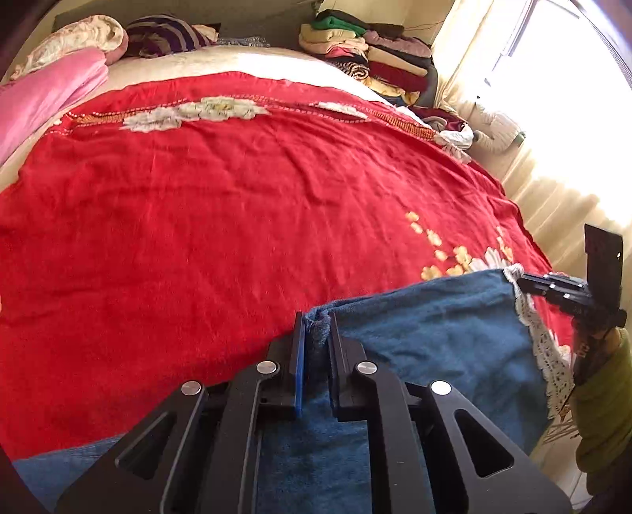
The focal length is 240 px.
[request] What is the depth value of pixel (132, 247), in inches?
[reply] 4.7 inches
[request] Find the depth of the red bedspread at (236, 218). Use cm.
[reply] 16.1 centimeters
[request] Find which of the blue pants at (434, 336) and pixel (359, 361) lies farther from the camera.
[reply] the blue pants at (434, 336)
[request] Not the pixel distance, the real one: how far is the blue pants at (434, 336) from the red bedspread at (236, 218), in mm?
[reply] 152 millimeters
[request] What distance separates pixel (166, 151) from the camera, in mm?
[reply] 177 millimeters
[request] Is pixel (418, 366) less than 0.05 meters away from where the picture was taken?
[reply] no
